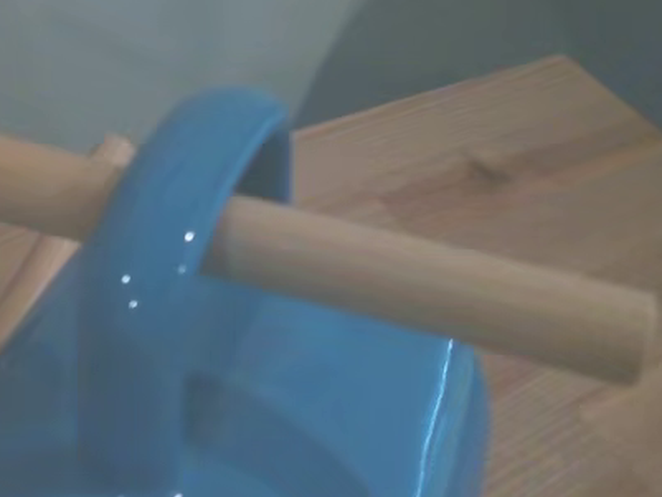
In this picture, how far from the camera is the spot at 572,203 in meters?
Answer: 0.483
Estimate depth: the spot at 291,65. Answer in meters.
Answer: 0.908
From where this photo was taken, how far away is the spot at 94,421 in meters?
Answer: 0.104
